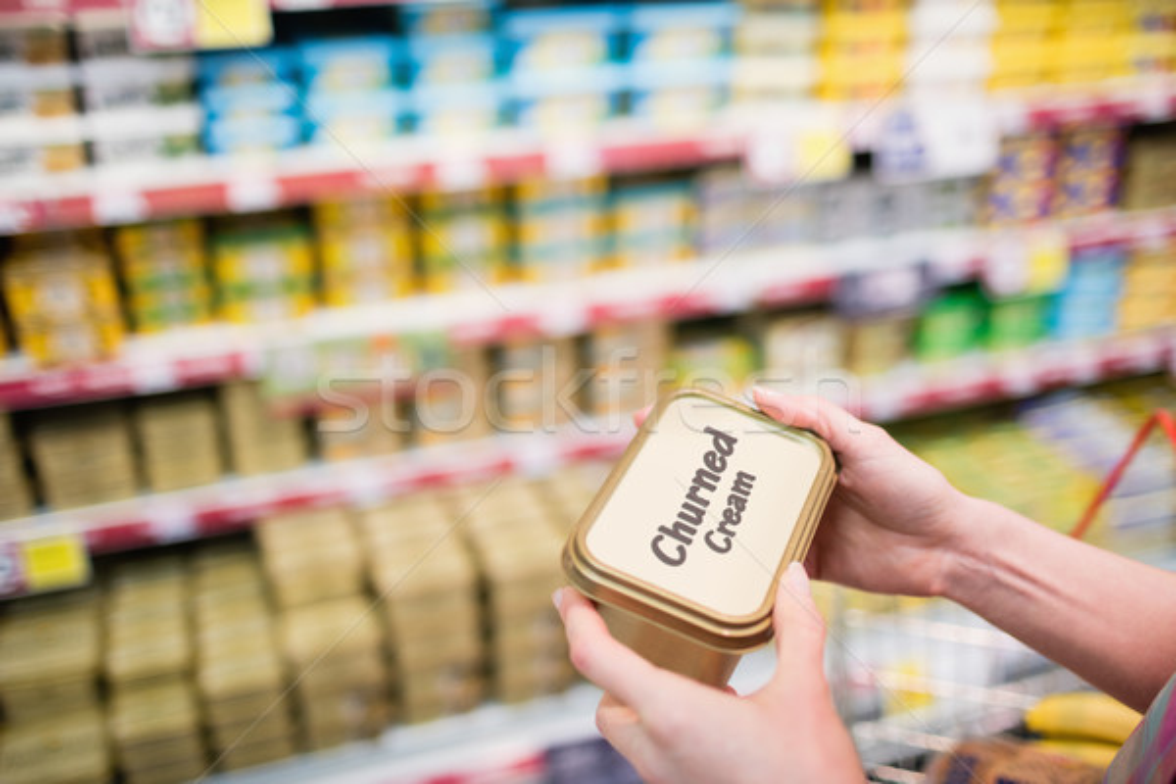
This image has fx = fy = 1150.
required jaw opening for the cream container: 3.8 inches
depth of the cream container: 22.2 inches
